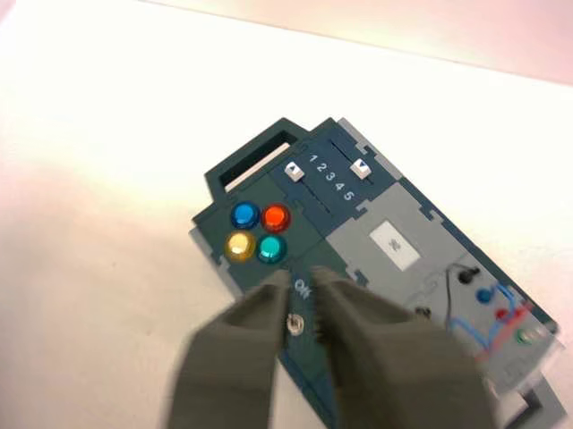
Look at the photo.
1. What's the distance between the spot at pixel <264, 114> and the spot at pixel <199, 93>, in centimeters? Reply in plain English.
Best guess: 11.5 centimetres.
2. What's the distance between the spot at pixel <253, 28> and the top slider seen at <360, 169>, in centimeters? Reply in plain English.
Best guess: 35.5 centimetres.
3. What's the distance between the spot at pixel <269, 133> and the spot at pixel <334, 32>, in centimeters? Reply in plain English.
Best guess: 25.3 centimetres.
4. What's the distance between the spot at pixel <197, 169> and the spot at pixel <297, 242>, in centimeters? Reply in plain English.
Best guess: 22.0 centimetres.
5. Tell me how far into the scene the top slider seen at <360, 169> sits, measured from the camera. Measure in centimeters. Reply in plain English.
The top slider seen at <360, 169> sits about 40.3 centimetres away.
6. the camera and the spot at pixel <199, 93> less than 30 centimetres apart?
nope
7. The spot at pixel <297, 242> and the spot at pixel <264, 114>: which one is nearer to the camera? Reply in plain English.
That would be the spot at pixel <297, 242>.
